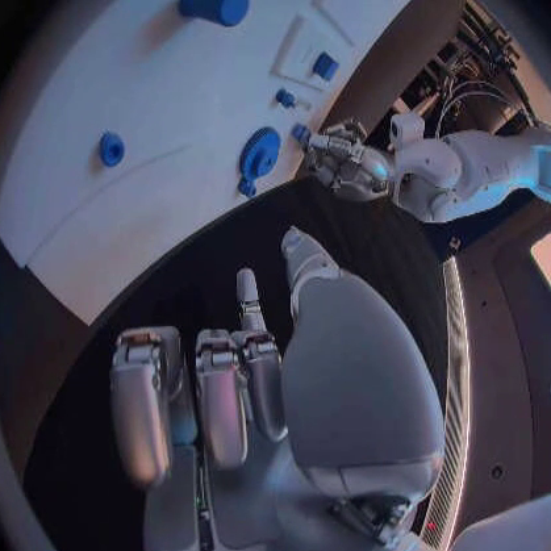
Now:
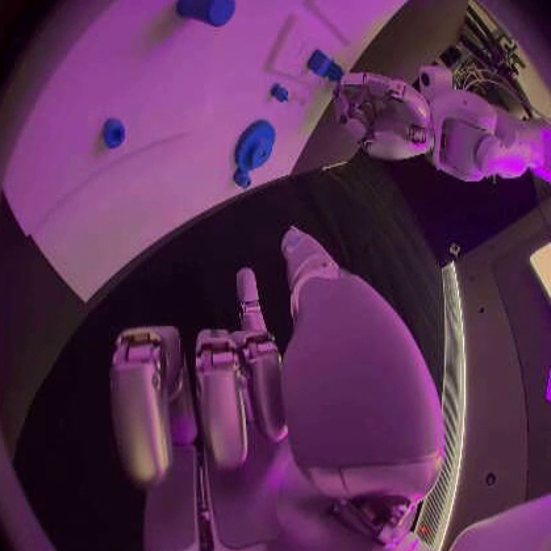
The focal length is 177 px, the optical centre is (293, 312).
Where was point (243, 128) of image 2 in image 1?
[249, 136]
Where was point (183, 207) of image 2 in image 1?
[187, 221]
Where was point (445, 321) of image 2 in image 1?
[447, 316]
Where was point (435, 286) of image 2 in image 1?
[436, 281]
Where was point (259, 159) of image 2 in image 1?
[265, 168]
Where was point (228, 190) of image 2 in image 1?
[233, 200]
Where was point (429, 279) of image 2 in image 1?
[429, 274]
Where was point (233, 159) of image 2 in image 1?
[238, 169]
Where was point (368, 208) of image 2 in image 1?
[368, 206]
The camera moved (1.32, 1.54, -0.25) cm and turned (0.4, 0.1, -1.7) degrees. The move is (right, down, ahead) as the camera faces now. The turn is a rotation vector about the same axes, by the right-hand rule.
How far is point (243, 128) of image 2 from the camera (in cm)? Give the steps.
In image 1: (249, 136)
Lens distortion: too large to triangulate
Depth by eye ≈ 15.5 cm
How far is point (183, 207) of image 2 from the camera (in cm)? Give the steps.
In image 1: (187, 221)
Lens distortion: too large to triangulate
Depth by eye ≈ 17.5 cm
